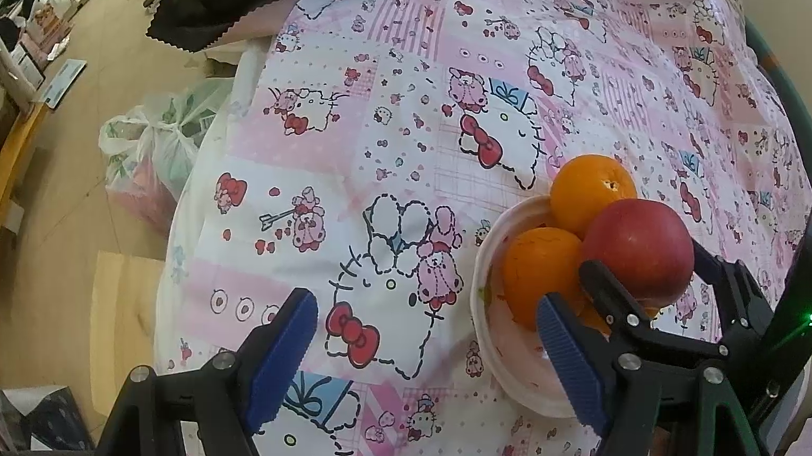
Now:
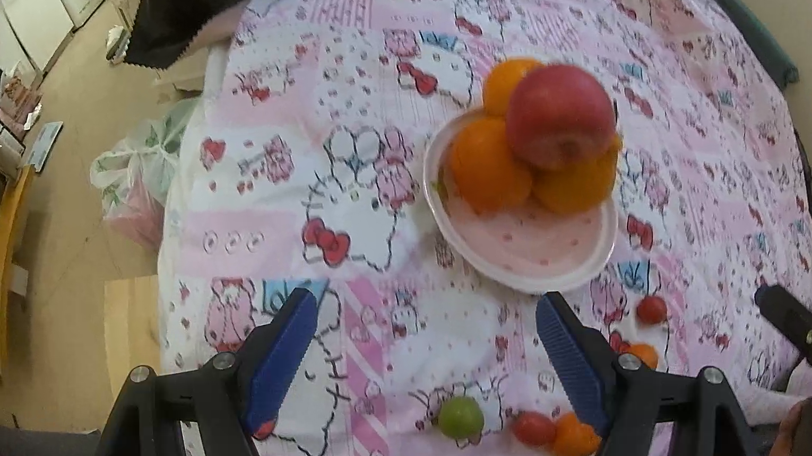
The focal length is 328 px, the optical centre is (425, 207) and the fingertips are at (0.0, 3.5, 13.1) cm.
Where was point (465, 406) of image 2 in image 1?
out of view
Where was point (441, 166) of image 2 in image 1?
[492, 265]
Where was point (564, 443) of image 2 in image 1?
out of view
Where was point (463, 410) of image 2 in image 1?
out of view
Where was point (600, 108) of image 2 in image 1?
[682, 263]
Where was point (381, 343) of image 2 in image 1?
[394, 445]
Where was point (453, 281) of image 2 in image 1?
[477, 391]
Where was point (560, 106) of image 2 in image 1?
[648, 262]
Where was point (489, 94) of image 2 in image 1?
[558, 190]
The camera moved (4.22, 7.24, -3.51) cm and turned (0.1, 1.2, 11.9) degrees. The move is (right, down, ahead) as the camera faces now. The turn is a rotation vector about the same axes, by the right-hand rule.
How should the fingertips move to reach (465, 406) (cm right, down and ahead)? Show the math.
Same point in image 1: out of view, so can't triangulate
Depth ≈ 19.3 cm
Right of the camera ≈ 2.7 cm
Down from the camera ≈ 13.7 cm
Offset = (right, down, depth) − fingertips = (2.7, 13.7, 19.3) − (0.0, 3.5, 13.1) = (2.7, 10.2, 6.2) cm
Between the fingers? no
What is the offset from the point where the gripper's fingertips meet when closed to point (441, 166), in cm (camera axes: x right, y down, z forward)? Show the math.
Same point in image 1: (492, 265)
Lens distortion: small
With the camera's turn undone = (492, 265) rotated by (-0.1, -1.2, -11.9) degrees = (495, 251)
Shift in y = 251 − 166 = 85 px
Pixels from centre = 251 − 207 = 44 px
Depth = (focal length × move down − pixels from centre × move ahead) ÷ shift = (328 × 7.24 − 44 × (-3.51)) ÷ 85 = (2374.72 − (-154.44)) ÷ 85 = 2529.16 ÷ 85 = 29.8 cm
Right of the camera = (x − centre x) × depth ÷ focal length = (441 − 425) × 29.8 ÷ 328 = 1.5 cm
Down from the camera = (y − centre y) × depth ÷ focal length = (166 − 207) × 29.8 ÷ 328 = -3.7 cm
Offset = (right, down, depth) − fingertips = (1.5, -3.7, 29.8) − (0.0, 3.5, 13.1) = (1.5, -7.2, 16.7) cm
Between the fingers? no
